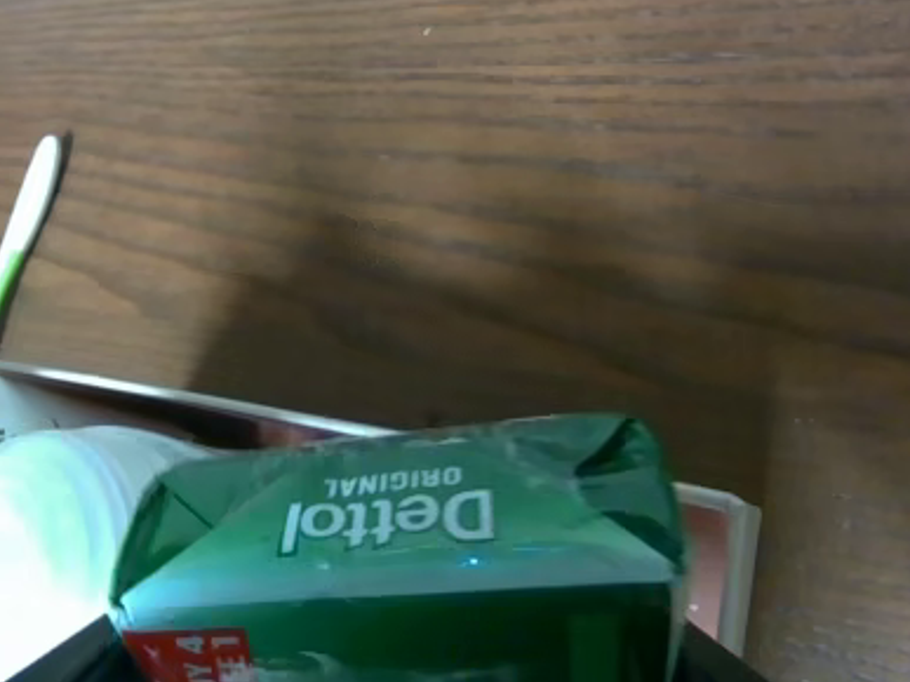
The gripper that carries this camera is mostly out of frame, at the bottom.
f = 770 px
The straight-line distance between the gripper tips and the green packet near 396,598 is 29 mm.
